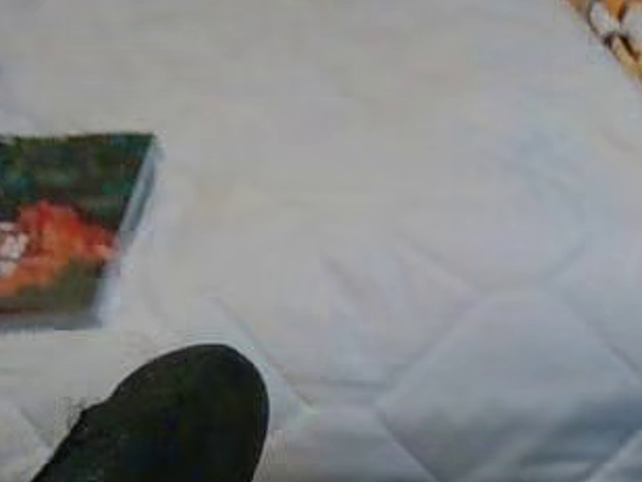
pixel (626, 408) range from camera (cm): 42.5
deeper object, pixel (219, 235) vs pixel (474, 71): pixel (474, 71)
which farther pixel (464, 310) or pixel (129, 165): pixel (129, 165)
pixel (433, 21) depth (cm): 79.0
